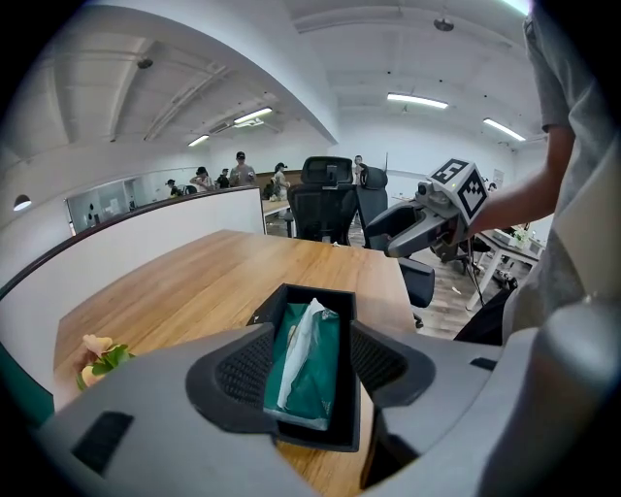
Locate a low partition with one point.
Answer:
(146, 219)

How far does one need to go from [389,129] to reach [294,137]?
2.700 metres

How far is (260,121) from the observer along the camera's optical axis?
10.485ft

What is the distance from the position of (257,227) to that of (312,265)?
3.053ft

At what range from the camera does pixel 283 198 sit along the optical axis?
2.257m

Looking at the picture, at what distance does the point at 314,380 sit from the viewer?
0.121m

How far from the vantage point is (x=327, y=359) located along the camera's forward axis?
14.4 centimetres

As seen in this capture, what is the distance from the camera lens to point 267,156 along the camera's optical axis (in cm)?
413.8

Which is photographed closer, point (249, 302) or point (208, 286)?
point (249, 302)

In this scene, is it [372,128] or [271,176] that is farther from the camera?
[271,176]

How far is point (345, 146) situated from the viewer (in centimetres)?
349.3

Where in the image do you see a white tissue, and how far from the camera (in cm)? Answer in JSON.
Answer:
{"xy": [303, 340], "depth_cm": 15.7}

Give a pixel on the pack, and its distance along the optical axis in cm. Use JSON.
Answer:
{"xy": [315, 379], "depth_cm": 12.2}

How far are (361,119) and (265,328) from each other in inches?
191.65

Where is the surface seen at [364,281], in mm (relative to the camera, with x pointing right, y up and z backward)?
(156, -95, -404)

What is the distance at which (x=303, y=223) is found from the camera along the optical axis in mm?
1065

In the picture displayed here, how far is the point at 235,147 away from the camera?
423.5 centimetres

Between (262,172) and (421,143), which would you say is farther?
(262,172)

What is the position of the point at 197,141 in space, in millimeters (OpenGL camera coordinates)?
(-3919, 3767, -3641)

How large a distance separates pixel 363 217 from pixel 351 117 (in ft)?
13.759
